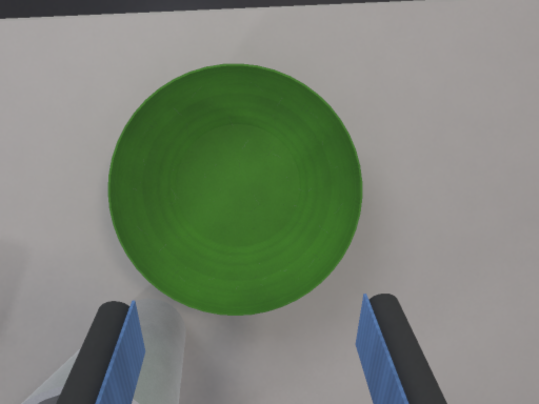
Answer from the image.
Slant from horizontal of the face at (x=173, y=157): 47°
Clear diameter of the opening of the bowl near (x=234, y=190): 5.0in
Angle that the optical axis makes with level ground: 81°
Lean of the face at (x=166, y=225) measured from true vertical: 40°
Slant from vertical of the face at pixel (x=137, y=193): 31°
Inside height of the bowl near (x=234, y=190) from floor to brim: 1.7in
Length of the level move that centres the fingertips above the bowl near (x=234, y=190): 1.3in
